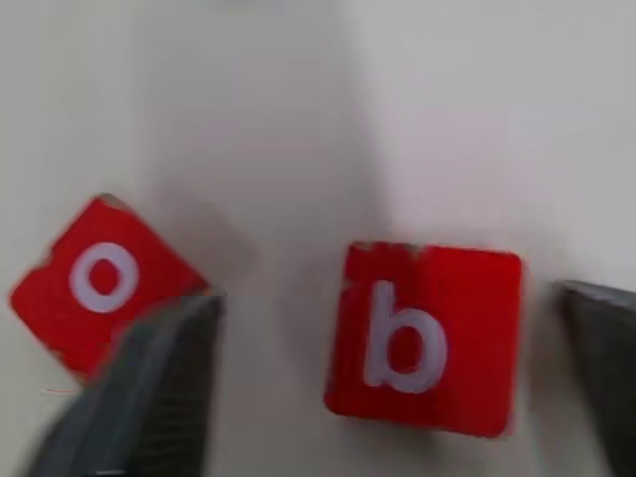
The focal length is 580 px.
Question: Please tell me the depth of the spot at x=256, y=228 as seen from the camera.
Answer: 4.8 in

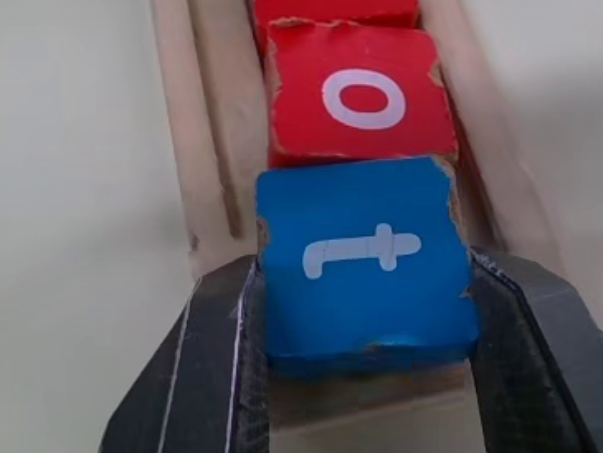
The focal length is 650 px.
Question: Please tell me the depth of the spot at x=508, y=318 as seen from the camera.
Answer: 3.1 in

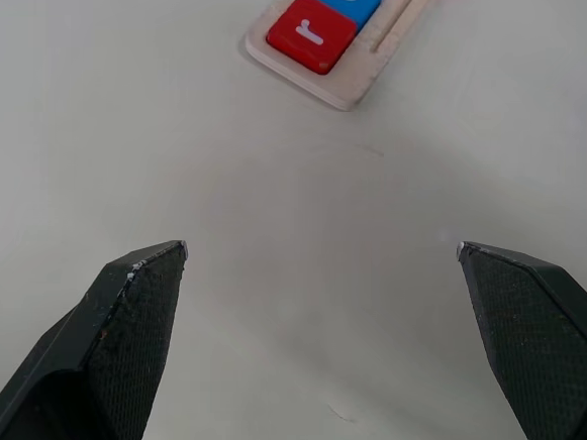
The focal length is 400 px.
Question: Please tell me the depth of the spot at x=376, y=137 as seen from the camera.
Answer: 6.7 in

